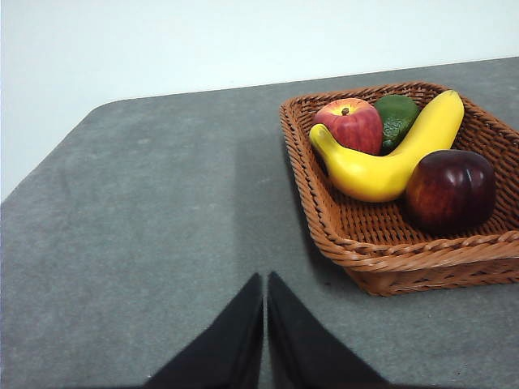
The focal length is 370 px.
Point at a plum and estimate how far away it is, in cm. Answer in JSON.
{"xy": [450, 190], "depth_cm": 26.1}
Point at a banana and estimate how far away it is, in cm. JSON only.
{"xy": [389, 158], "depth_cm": 31.3}
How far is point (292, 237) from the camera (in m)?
0.32
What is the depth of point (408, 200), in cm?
29.4
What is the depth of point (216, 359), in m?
0.07
